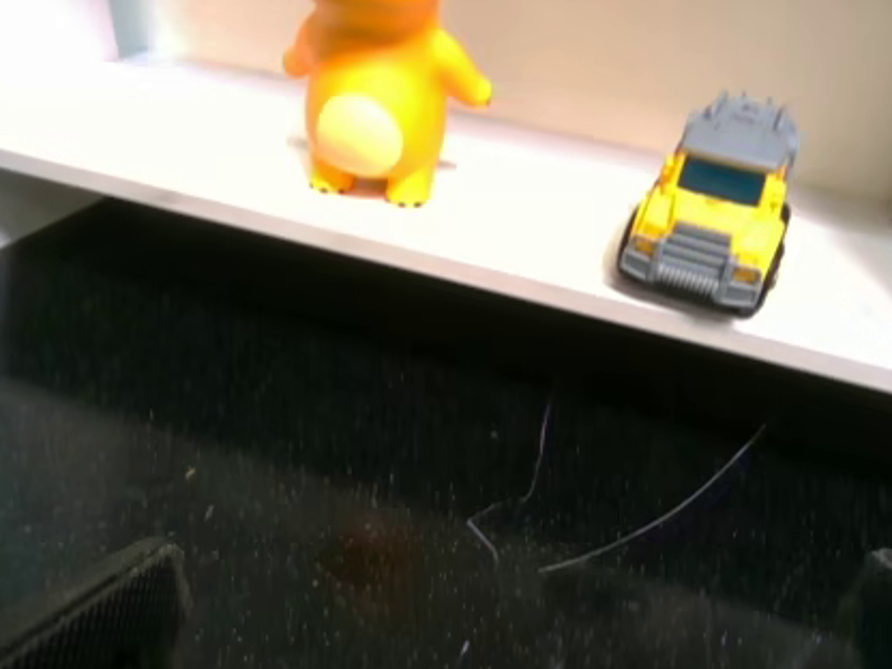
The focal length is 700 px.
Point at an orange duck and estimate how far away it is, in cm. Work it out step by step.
Pixel: (374, 91)
Endpoints: (307, 100), (487, 100)
Span in pixels = 487 − 307 = 180 px
Real span ≈ 8.4 cm
Distance from the camera = focal length × real span / span in pixels = 700 × 8.4 / 180 = 32.7 cm
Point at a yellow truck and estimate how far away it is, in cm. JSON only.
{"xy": [717, 198], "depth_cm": 27.4}
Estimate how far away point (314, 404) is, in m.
0.355
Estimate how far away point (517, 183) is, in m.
0.376
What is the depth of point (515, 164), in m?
0.400
